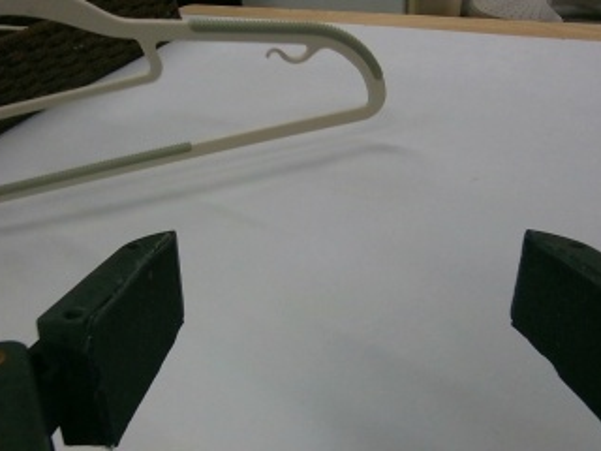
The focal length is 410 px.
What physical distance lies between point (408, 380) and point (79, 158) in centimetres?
31.4

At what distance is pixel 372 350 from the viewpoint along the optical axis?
180 millimetres

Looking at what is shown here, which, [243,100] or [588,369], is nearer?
[588,369]

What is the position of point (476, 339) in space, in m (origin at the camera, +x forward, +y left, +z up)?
(0.174, -0.076, -0.049)

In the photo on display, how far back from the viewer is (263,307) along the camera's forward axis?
0.206 m

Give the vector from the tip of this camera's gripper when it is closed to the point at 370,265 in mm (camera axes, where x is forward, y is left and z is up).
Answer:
(101, -25, -15)

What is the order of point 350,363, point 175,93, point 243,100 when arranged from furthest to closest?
1. point 175,93
2. point 243,100
3. point 350,363

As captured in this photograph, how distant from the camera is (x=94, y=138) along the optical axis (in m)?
0.368

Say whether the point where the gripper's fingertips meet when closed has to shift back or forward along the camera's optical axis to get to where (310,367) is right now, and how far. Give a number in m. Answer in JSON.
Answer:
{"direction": "forward", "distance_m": 0.067}

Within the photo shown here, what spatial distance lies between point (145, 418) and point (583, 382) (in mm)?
164

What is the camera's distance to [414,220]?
23.0 cm

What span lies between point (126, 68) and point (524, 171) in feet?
1.442

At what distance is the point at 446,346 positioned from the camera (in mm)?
175

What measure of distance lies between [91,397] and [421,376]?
136 millimetres

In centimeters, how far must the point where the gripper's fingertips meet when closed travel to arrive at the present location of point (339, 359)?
8.5

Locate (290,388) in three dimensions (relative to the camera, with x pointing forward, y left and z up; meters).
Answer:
(0.174, 0.004, -0.069)

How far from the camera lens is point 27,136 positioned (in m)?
0.392

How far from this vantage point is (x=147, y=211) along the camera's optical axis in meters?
0.278

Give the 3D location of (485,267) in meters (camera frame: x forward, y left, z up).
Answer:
(0.200, -0.092, -0.021)

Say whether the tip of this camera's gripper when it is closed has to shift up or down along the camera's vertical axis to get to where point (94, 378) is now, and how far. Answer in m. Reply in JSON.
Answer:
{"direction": "down", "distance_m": 0.018}

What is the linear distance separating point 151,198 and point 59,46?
0.252 m

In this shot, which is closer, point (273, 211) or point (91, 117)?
point (273, 211)

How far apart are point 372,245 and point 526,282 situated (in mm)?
129

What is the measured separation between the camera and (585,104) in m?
0.283

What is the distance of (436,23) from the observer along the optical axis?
47.2 cm

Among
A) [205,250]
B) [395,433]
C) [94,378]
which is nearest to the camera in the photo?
[94,378]
